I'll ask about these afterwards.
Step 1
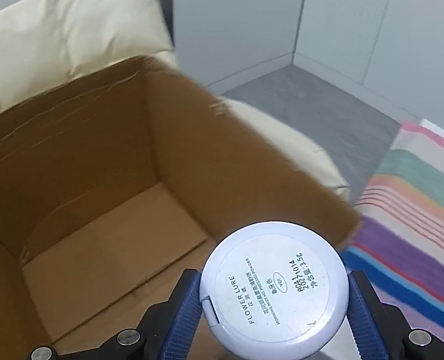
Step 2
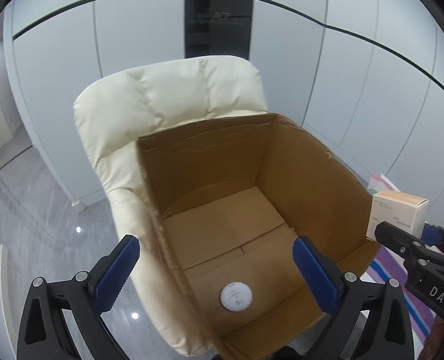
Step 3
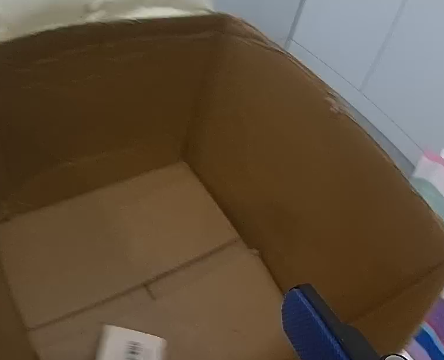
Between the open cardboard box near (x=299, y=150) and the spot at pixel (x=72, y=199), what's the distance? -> 25.4 centimeters
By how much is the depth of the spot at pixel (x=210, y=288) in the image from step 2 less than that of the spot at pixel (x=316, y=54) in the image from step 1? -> 116.8 centimeters
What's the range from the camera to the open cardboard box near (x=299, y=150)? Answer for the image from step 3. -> 32.1 centimeters
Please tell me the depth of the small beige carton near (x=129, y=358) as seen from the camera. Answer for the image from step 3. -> 25.0 centimeters
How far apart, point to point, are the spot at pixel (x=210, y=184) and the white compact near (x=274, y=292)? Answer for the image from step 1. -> 24.5 centimeters
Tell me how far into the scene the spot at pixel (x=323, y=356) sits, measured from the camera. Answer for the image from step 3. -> 8.7 centimeters
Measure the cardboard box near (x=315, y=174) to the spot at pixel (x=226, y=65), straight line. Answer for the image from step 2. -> 37.3 centimeters
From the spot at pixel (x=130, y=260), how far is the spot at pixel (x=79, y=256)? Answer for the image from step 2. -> 94.4 centimeters
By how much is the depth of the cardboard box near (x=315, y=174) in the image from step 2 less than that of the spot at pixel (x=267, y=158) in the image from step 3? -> 5.4 centimeters
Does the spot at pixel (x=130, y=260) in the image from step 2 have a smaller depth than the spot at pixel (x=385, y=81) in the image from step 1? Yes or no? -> Yes
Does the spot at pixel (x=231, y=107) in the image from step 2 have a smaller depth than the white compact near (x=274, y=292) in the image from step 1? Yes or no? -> No
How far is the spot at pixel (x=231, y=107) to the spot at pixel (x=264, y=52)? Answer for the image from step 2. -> 70.2 centimeters
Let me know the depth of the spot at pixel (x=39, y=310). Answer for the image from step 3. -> 29.7 centimeters
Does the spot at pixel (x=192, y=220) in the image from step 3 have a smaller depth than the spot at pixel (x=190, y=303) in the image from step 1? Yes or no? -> No
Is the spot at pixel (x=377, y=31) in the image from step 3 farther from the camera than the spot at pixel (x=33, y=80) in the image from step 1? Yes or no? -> Yes
